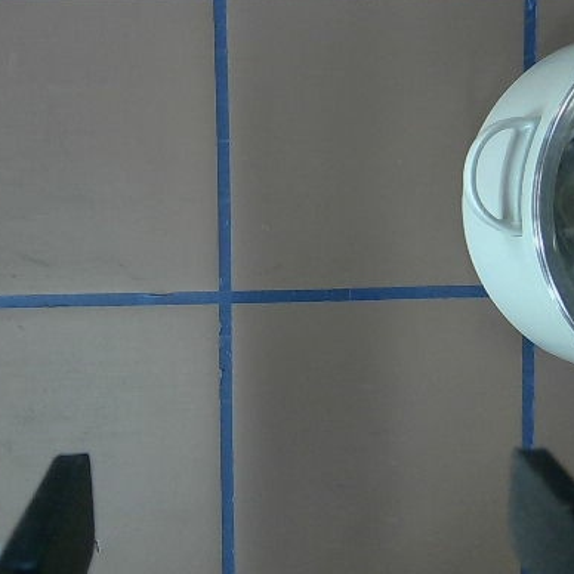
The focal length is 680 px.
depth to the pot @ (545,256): 405 mm.
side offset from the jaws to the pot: 166 mm to the right.
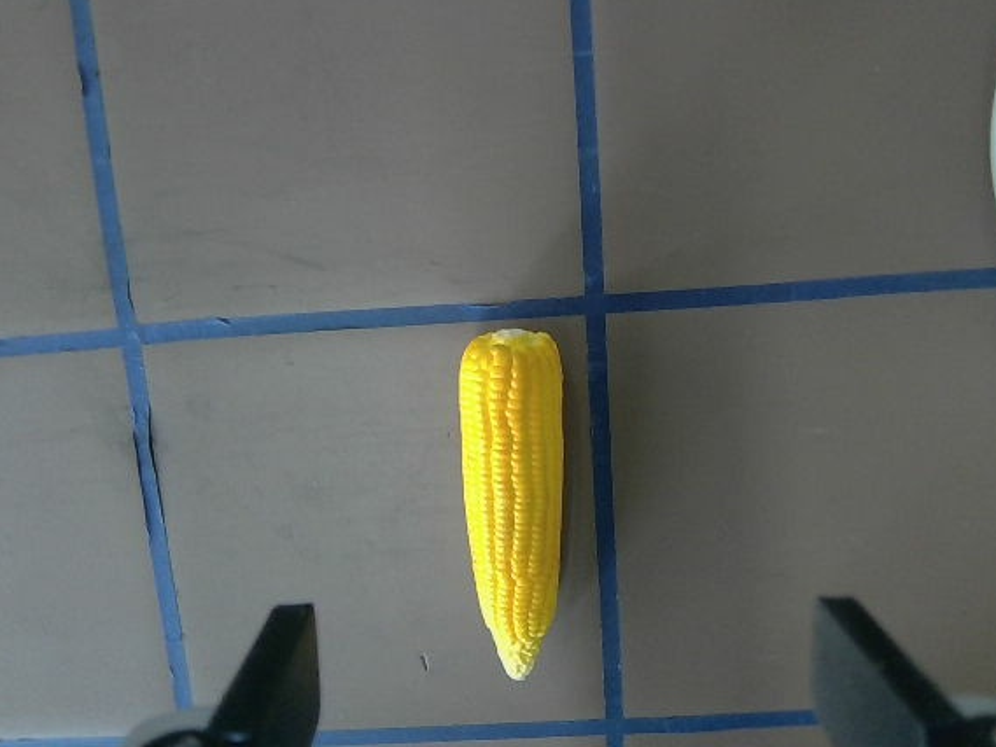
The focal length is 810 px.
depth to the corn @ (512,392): 369 mm.
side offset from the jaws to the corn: 5 mm to the left.
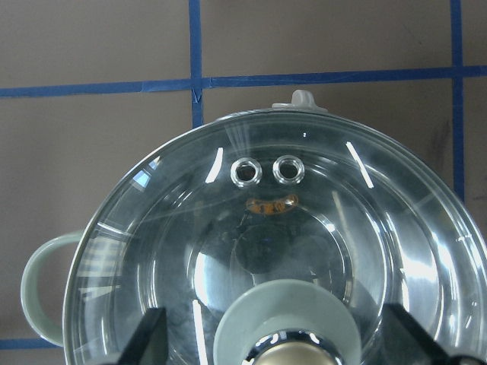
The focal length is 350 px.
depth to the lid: 291 mm.
